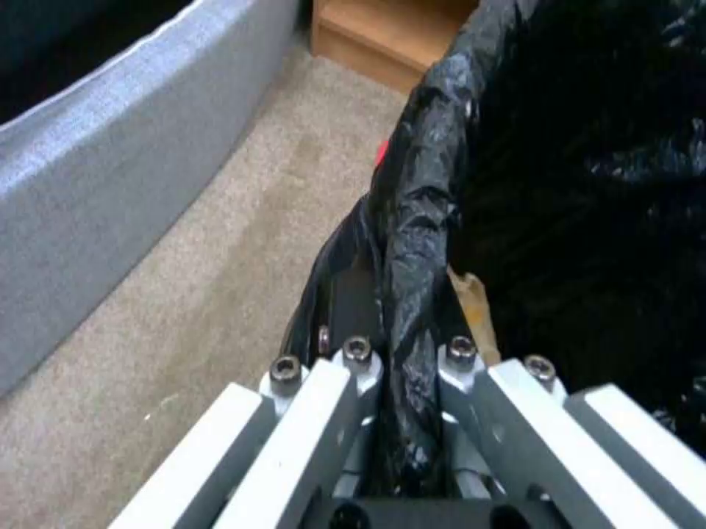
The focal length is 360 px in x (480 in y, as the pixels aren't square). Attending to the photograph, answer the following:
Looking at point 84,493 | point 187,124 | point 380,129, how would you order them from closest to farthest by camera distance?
point 84,493 < point 187,124 < point 380,129

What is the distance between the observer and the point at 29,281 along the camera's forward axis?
1.104ft

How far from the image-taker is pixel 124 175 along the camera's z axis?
383 mm

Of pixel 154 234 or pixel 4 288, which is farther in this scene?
pixel 154 234

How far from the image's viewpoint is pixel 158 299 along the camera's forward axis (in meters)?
0.45

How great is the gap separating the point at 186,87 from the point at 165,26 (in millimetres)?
51

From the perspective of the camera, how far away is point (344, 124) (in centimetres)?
67.8

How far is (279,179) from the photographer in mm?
584

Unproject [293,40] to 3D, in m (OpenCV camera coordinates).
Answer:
(-0.128, -0.364, 0.774)

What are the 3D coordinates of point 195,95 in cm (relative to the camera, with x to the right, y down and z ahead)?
(-19.4, -15.5, 43.8)

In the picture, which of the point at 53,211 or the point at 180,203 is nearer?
the point at 53,211

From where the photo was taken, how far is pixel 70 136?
31.9cm

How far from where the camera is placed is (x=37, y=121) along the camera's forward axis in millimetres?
307

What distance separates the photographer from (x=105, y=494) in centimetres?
35.1

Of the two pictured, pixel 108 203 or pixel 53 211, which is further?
pixel 108 203

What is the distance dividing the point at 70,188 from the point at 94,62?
0.308 feet

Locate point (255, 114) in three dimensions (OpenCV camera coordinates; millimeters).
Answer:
(-174, -199, 639)

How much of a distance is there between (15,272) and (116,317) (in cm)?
12.4

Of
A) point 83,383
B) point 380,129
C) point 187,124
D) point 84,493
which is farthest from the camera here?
point 380,129

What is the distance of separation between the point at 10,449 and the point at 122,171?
0.771 ft

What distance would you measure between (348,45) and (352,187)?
267mm

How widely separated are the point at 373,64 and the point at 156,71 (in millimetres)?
458

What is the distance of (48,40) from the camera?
0.30 metres
